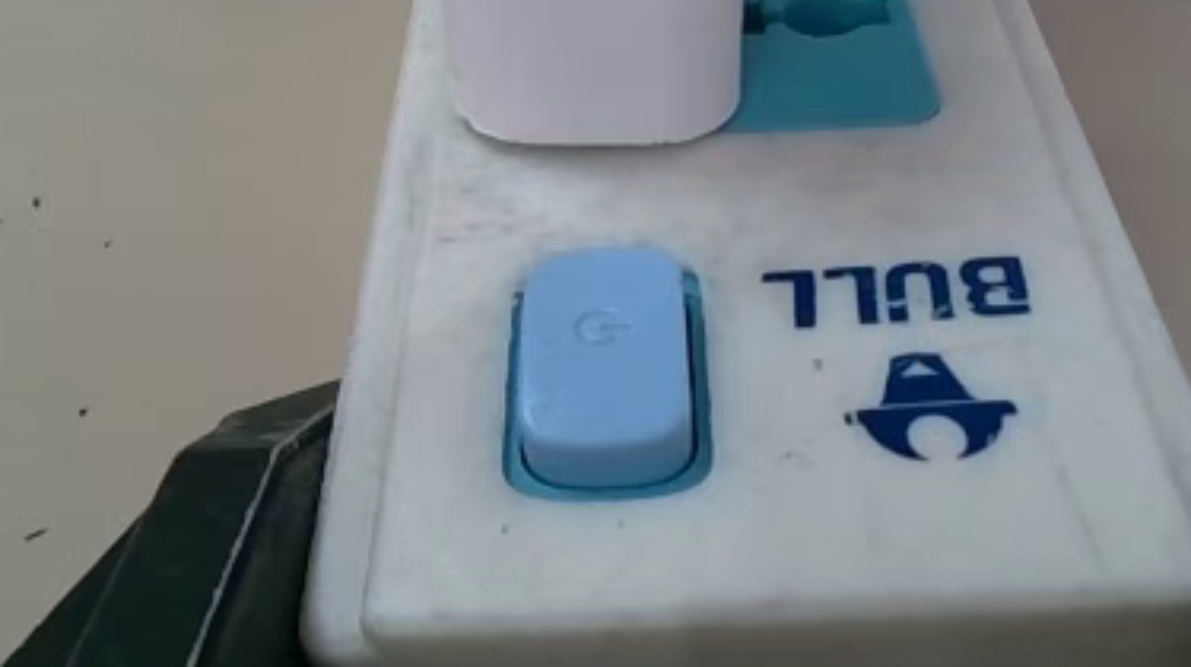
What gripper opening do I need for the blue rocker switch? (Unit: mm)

about 12 millimetres

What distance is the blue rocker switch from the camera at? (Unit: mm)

about 76 millimetres

